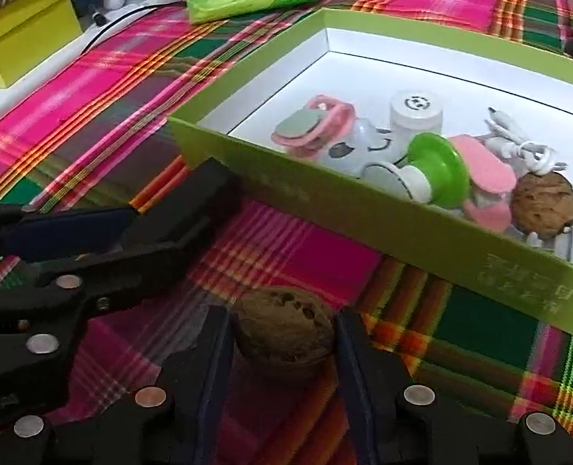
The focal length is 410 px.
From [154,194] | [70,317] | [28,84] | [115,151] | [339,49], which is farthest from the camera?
[28,84]

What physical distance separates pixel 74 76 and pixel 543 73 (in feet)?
1.295

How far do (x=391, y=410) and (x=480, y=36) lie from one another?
0.691 feet

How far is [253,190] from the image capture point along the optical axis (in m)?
0.181

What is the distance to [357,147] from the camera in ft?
0.539

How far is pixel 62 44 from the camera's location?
1.453ft

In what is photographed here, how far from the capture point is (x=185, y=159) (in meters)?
0.203

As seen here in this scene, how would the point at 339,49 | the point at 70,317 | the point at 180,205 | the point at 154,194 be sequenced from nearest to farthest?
1. the point at 70,317
2. the point at 180,205
3. the point at 154,194
4. the point at 339,49

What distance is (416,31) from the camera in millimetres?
220

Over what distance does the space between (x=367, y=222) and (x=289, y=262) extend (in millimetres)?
35

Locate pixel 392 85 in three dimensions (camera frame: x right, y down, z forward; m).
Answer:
(0.064, -0.089, 0.231)

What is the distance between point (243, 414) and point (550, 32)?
37.0cm

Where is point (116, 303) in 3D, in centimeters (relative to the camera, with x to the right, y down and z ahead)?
(-5.2, 2.2, 11.7)

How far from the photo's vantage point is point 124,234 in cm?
15.4

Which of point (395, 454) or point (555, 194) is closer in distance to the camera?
point (395, 454)

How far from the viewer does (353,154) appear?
0.162 metres

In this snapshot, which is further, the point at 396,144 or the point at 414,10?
the point at 414,10

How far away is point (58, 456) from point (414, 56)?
10.29 inches

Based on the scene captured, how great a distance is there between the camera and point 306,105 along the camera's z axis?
0.194 meters

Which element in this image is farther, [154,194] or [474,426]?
[154,194]

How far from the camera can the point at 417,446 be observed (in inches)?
2.68

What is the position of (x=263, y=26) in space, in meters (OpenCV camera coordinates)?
(-0.020, -0.183, 0.332)

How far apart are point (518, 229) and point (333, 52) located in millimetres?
186
